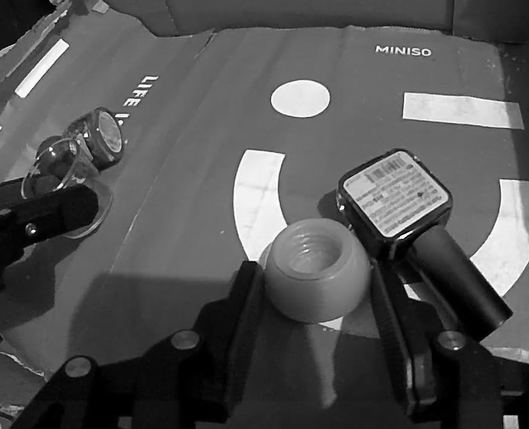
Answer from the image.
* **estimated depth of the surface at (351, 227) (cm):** 14.0
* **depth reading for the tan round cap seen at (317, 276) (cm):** 10.7
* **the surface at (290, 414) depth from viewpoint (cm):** 10.9
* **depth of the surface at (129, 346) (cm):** 13.5
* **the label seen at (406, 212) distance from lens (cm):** 11.7
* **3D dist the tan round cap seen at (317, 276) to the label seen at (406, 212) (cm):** 3.8
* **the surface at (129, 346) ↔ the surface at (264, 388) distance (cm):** 5.7
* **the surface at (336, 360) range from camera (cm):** 11.6
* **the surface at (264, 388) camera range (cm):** 11.7
